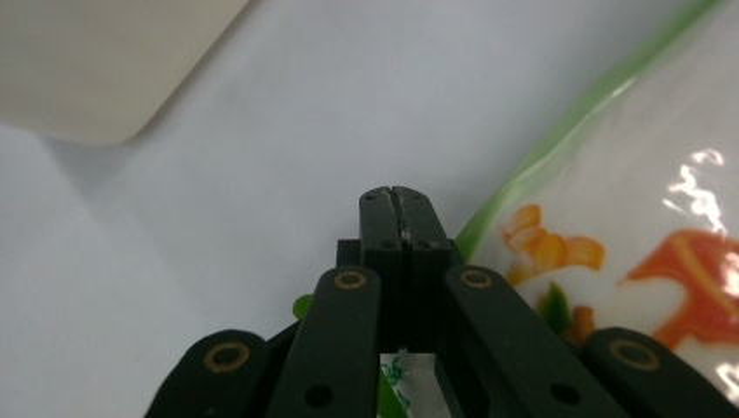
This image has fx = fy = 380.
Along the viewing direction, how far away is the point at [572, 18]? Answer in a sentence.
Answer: Its depth is about 10.9 centimeters.
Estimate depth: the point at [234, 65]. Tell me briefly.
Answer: Roughly 13.9 centimeters from the viewpoint.
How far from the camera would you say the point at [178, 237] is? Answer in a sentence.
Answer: The camera is 13.2 centimeters from the point at [178, 237].
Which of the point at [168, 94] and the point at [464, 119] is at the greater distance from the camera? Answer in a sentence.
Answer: The more distant is the point at [168, 94].
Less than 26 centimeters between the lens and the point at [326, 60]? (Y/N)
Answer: Y
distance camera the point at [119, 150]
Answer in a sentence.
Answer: Its depth is about 14.7 centimeters.
